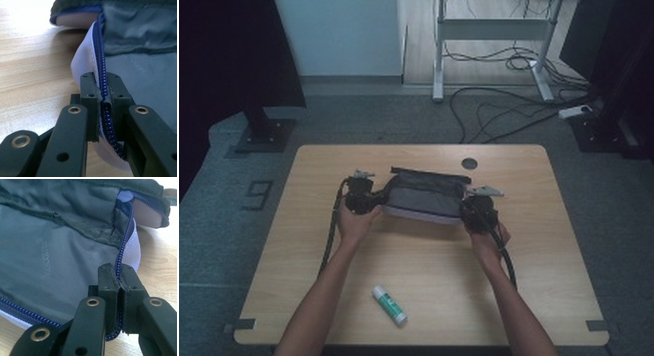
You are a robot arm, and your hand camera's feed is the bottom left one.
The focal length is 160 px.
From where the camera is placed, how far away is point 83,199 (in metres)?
0.19

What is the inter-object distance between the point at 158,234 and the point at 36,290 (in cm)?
16.3

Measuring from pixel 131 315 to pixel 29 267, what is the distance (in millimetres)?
133

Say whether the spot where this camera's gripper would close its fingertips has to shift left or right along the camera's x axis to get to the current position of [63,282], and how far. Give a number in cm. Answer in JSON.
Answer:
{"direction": "left", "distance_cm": 4.2}

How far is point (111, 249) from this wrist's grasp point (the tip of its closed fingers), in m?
0.07

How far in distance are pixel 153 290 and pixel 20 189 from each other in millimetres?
207

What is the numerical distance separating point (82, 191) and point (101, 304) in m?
0.16

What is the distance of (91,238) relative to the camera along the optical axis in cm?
19.0

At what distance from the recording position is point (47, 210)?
217 mm

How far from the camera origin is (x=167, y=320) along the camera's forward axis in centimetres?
5.6

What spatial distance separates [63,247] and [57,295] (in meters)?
0.06

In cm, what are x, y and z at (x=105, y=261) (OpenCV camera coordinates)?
(1.8, -0.7, 16.8)

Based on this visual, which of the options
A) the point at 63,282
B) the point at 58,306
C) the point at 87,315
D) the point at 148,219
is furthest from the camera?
the point at 148,219

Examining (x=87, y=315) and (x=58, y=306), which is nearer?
(x=87, y=315)

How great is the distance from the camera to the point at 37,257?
18.3 centimetres

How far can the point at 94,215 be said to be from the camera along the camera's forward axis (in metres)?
0.19

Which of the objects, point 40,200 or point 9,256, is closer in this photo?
point 9,256

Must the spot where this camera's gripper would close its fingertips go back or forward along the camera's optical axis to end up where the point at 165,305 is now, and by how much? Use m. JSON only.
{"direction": "back", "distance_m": 0.046}

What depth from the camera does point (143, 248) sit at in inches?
7.70

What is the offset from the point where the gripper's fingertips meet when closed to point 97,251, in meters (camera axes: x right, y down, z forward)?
(-0.007, -0.024, 0.066)

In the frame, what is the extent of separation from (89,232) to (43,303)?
99mm

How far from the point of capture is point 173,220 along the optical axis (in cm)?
21.5

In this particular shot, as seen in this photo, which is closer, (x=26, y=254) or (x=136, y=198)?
(x=136, y=198)

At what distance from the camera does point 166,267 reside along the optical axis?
0.577ft

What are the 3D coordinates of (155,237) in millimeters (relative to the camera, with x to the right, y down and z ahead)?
(87, -39, 202)

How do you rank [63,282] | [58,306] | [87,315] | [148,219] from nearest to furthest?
[87,315] < [58,306] < [63,282] < [148,219]

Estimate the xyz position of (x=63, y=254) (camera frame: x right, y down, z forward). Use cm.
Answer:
(-2.7, -1.4, 18.0)
